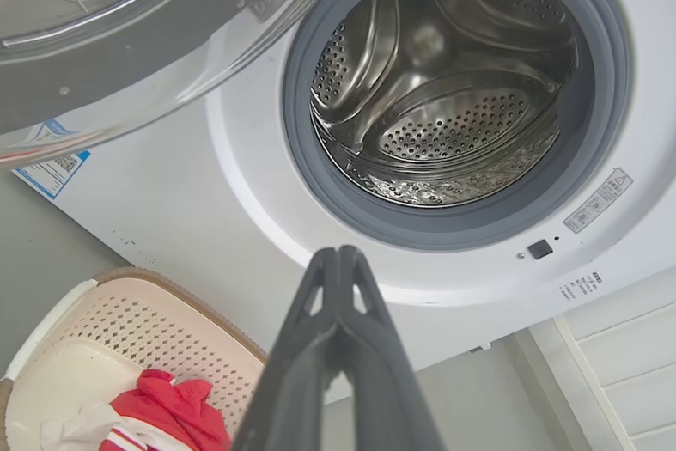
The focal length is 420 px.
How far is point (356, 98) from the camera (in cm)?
81.6
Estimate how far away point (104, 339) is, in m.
0.530
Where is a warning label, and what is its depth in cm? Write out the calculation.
Pixel: (618, 180)
Edge pixels: (571, 229), (625, 174)
Apparent size = √((625 − 571)² + (229 − 174)²) = 77 px
Actual size ≈ 8.1 cm
Distance = focal length × actual size / apparent size = 420 × 8.1 / 77 = 44.2 cm
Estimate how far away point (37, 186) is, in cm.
54.6
